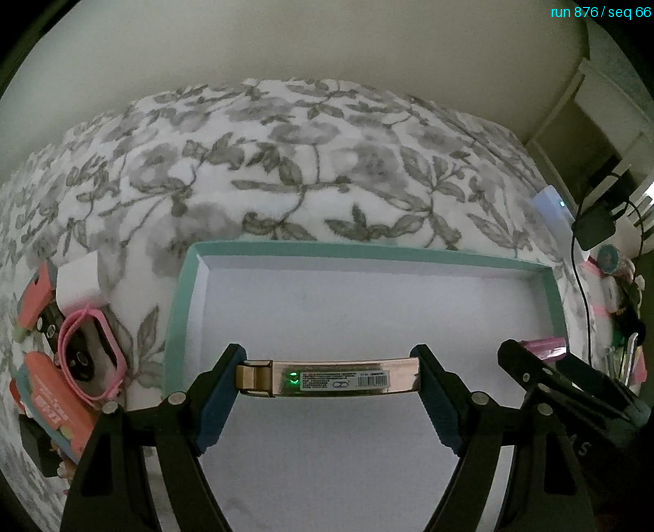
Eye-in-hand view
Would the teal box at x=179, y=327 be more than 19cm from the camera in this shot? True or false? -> False.
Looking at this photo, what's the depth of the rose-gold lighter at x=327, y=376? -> Approx. 9.7cm.
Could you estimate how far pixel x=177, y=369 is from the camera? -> Approx. 11.2cm.
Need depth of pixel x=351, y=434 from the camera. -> Approx. 12.8cm.
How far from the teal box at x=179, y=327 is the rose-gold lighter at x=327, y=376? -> Approx. 8.4cm.
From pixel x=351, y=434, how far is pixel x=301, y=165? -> Approx. 20.2cm.
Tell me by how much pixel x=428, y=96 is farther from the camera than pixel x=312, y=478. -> Approx. 21.8cm.
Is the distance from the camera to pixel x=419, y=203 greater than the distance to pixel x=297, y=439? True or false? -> True.
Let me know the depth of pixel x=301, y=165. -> Approx. 19.6cm.
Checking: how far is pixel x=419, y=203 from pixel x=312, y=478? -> Approx. 22.2cm.
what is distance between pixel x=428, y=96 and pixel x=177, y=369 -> Approx. 51.0cm.
